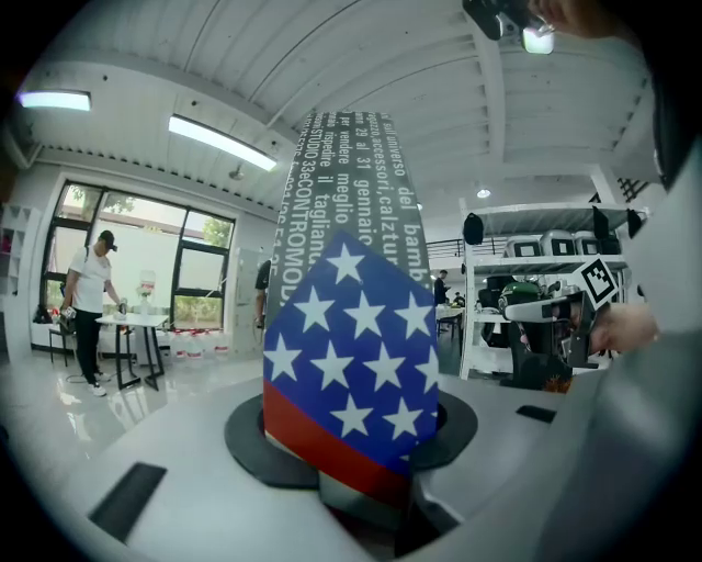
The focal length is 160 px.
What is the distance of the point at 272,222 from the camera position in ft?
11.238

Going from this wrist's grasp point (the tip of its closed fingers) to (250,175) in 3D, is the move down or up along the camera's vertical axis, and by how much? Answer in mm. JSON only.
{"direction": "up", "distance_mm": 1765}

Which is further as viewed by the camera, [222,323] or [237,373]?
[222,323]

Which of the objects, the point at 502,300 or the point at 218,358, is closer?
the point at 502,300

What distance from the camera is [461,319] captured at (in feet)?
8.144

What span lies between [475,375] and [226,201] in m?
4.667

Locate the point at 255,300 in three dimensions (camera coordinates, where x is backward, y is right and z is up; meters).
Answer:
(-2.613, -1.648, -0.304)

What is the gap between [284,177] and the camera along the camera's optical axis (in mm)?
2265

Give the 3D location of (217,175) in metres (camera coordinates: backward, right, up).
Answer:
(-1.990, -2.176, 1.761)

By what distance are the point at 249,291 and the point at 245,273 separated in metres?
0.304

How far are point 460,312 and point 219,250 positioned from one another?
4.573 meters

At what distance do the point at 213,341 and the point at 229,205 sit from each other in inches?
98.76

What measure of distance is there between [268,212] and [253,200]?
1.343 feet

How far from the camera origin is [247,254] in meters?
2.531

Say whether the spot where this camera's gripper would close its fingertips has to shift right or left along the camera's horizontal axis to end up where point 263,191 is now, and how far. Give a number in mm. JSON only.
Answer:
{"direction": "left", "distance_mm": 1602}

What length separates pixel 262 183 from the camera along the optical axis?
239.5 centimetres

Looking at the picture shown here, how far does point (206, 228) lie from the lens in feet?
8.376

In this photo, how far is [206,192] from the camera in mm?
2177

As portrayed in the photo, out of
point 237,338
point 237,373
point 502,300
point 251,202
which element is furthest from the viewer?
point 251,202

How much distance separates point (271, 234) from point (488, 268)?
12.568 ft

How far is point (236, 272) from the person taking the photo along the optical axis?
2374 mm

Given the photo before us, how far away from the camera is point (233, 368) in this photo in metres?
2.048

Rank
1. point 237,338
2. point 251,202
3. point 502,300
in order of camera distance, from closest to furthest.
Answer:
point 502,300 → point 237,338 → point 251,202

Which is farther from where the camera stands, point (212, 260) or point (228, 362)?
point (212, 260)

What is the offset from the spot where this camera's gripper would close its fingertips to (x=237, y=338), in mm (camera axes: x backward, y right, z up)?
(-2223, -1864, -867)

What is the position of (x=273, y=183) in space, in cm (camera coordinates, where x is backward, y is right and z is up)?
(-242.0, -130.8, 167.6)

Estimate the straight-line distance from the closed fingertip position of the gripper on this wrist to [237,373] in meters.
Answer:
2.762
